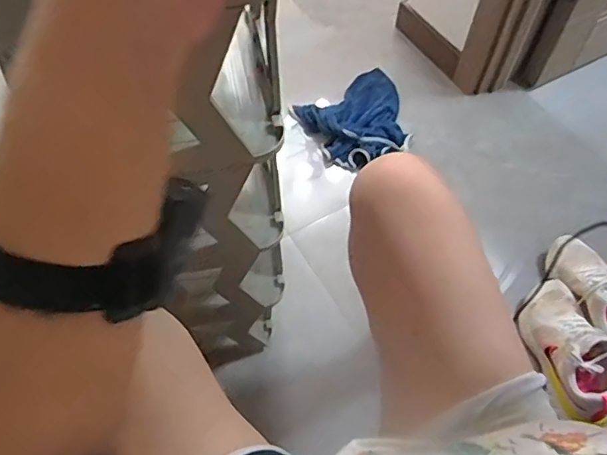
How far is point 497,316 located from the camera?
1.685 feet

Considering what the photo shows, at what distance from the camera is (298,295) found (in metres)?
0.96

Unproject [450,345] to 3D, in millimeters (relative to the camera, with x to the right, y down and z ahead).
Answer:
(141, 114, 509)

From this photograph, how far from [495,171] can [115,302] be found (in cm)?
103.4

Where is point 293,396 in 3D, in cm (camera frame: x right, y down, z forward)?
(-1.7, 29.0, 90.5)

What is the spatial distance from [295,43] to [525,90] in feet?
2.00

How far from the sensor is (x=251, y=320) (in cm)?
78.0

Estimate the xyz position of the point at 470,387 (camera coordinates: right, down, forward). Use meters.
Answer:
(0.156, 0.149, 0.496)

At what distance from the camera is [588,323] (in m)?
0.87

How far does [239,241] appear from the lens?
0.61m

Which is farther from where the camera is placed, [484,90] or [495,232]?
[484,90]

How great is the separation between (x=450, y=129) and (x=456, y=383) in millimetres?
776

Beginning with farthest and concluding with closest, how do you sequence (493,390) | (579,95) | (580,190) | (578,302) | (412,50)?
(412,50), (579,95), (580,190), (578,302), (493,390)

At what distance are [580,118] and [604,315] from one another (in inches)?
20.87

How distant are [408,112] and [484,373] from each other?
811mm

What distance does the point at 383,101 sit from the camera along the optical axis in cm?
121.6

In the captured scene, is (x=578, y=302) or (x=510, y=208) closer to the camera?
(x=578, y=302)

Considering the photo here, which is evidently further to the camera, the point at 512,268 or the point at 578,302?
the point at 512,268

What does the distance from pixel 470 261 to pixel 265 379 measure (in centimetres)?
49.4

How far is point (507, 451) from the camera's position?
33.7 cm

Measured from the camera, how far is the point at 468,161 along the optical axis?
1141mm

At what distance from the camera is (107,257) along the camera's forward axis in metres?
0.21

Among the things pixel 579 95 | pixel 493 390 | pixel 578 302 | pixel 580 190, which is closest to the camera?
pixel 493 390
